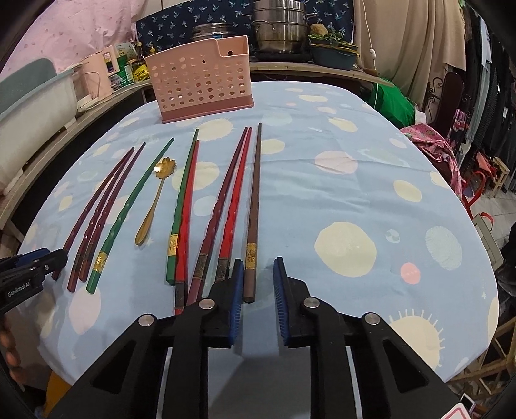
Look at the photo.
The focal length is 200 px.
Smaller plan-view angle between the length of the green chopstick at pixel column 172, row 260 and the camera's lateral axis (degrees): 87 deg
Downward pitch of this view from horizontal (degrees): 48 deg
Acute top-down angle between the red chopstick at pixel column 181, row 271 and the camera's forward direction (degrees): 0 deg
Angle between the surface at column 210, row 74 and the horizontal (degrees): 89 deg
